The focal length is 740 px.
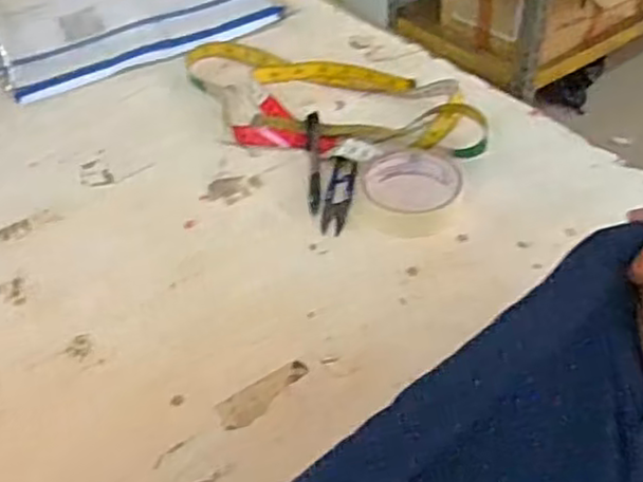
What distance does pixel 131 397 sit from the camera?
494 millimetres

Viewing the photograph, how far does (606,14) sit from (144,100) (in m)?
1.395

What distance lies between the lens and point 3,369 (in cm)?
51.4

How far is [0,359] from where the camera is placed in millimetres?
521

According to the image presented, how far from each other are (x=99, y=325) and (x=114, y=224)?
110mm

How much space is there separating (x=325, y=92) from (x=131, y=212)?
0.762 ft

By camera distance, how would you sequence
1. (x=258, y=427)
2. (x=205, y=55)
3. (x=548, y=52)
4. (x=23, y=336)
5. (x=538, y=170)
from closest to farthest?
(x=258, y=427) < (x=23, y=336) < (x=538, y=170) < (x=205, y=55) < (x=548, y=52)

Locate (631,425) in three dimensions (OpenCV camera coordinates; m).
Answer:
(0.163, 0.097, 0.390)

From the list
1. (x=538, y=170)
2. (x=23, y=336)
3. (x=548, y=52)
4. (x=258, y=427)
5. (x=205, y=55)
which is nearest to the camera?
(x=258, y=427)

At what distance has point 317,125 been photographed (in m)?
0.688

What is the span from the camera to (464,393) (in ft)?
1.255

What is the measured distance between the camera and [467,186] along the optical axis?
24.02 inches

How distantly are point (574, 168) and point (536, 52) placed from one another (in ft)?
3.896

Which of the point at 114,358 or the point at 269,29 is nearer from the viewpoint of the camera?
the point at 114,358

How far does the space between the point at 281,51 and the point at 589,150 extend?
335 millimetres

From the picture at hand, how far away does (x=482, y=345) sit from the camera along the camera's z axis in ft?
1.274

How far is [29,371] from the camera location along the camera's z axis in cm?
51.3

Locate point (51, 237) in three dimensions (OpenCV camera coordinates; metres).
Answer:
(-0.223, -0.003, 0.611)

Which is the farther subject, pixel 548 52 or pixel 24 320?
pixel 548 52

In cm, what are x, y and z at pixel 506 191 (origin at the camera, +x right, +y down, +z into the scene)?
(15.1, -4.0, 60.9)

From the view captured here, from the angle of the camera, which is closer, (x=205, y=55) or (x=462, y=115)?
(x=462, y=115)

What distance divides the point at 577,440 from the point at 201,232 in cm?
33.5

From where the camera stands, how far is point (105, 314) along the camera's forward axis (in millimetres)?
547
